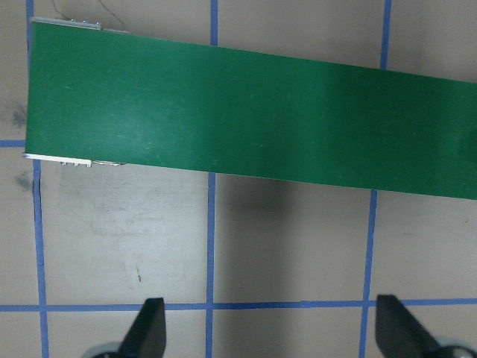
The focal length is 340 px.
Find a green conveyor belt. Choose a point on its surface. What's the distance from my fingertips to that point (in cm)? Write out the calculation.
Where the fingertips would meet: pixel (267, 304), depth ≈ 16.0 cm
Green conveyor belt: pixel (115, 96), depth ≈ 40.7 cm
Ahead = object depth - fingertip depth = 40.7 - 16.0 = 24.7 cm
Right of the fingertips ≈ -16.1 cm
Down from the fingertips ≈ -15.5 cm
Distance = √(ahead² + right² + down²) = √(24.7² + (-16.1)² + (-15.5)²) = 33.3 cm
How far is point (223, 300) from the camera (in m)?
0.518
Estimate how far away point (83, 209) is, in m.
0.486
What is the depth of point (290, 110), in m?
0.427
